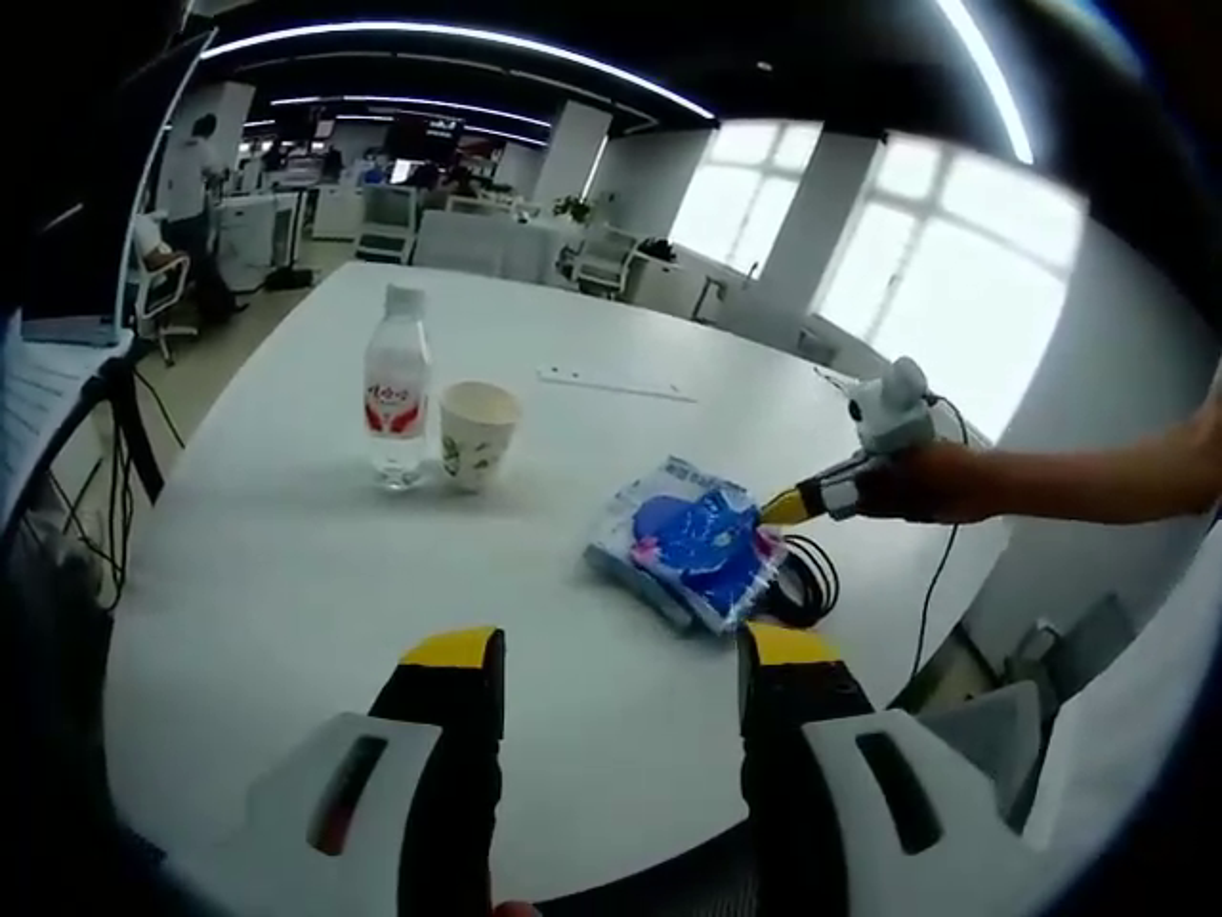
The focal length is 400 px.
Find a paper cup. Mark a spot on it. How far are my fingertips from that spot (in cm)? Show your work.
Where the fingertips would meet: at (615, 610), depth ≈ 12.4 cm
Paper cup: at (472, 440), depth ≈ 31.0 cm
Forward = object depth - fingertip depth = 31.0 - 12.4 = 18.6 cm
Right of the fingertips ≈ -11.9 cm
Down from the fingertips ≈ -6.2 cm
Total distance = sqrt(forward^2 + right^2 + down^2) = sqrt(18.6^2 + (-11.9)^2 + (-6.2)^2) = 22.9 cm
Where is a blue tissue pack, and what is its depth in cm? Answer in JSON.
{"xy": [680, 539], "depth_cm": 35.1}
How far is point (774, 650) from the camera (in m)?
0.093
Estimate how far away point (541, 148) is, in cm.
487.4
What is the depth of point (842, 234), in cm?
233.4
